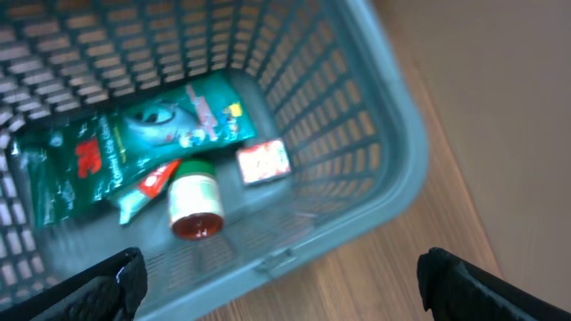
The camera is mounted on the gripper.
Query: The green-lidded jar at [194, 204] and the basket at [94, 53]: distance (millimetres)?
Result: About 208 millimetres, straight-line.
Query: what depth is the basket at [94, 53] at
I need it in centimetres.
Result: The basket at [94, 53] sits about 32.7 centimetres away.
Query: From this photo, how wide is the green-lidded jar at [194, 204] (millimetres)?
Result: My estimate is 60 millimetres.
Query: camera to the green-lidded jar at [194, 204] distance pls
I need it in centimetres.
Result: Roughly 34.2 centimetres from the viewpoint.
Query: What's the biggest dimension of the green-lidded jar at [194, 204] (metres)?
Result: Around 0.104 metres long.
